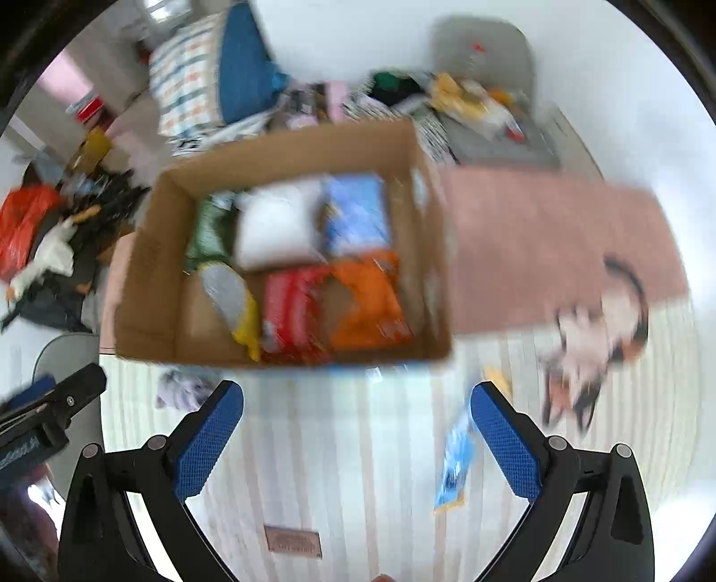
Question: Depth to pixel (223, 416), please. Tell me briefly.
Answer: Roughly 9.0 centimeters.

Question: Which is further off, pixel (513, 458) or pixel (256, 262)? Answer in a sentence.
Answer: It would be pixel (256, 262).

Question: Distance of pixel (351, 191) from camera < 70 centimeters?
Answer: Yes.

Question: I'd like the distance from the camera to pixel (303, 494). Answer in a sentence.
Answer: That's 26.8 centimeters.

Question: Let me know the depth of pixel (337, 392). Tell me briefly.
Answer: Looks like 29.5 centimeters.

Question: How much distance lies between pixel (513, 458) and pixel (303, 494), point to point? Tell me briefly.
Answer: Best guess: 29.1 centimeters.

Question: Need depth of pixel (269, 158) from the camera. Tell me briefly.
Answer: Maybe 29.9 centimeters.

